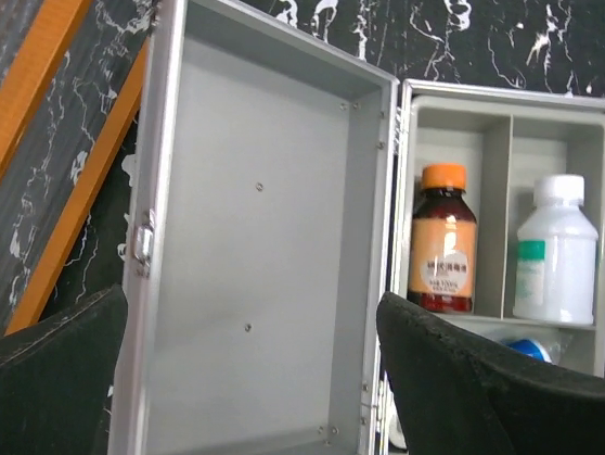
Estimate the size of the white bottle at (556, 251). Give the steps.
Real span ≈ 9.9 cm
Opposite edges: (552, 322), (561, 174)
Span in pixels = √((561 - 552)² + (322 - 174)²) = 148 px
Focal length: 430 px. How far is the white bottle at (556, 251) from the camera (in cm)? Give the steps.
Depth = focal length × real span / span in pixels = 430 × 9.9 / 148 = 28.8 cm
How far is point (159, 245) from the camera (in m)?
0.194
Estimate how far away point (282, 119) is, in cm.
27.4
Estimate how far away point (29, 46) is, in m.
0.237
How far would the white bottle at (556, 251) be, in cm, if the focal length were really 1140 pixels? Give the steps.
Depth = focal length × real span / span in pixels = 1140 × 9.9 / 148 = 76.3 cm
